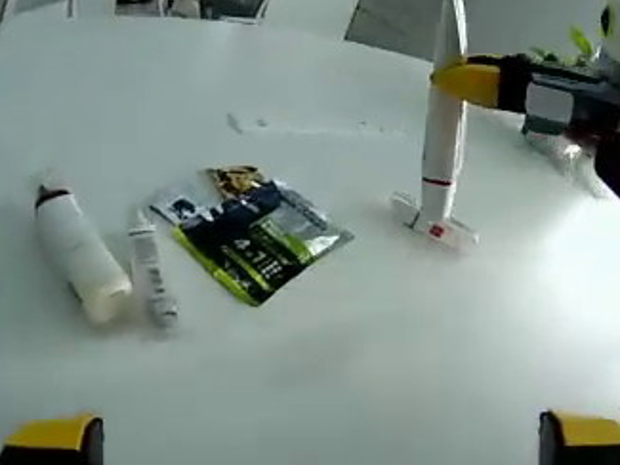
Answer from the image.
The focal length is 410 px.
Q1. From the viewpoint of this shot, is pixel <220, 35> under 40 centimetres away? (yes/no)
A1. no

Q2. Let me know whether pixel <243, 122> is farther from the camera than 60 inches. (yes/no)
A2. no

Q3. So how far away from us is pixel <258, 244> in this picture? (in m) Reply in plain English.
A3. In camera coordinates, pixel <258, 244> has a depth of 0.387 metres.

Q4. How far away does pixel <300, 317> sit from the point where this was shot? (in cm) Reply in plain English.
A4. Along the camera's viewing axis, pixel <300, 317> is 34.0 centimetres out.

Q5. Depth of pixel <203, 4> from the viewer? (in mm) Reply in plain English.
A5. The distance between the lens and pixel <203, 4> is 1992 millimetres.

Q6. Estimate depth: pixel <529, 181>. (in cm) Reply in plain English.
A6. In camera coordinates, pixel <529, 181> has a depth of 76.0 centimetres.

